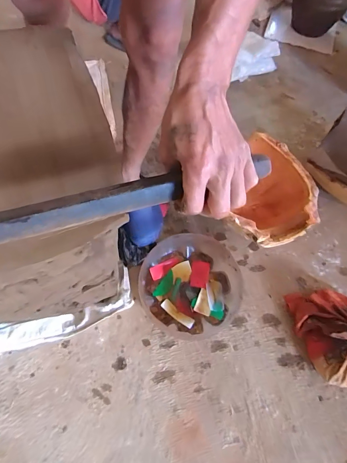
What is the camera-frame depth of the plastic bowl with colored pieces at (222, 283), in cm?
74.6
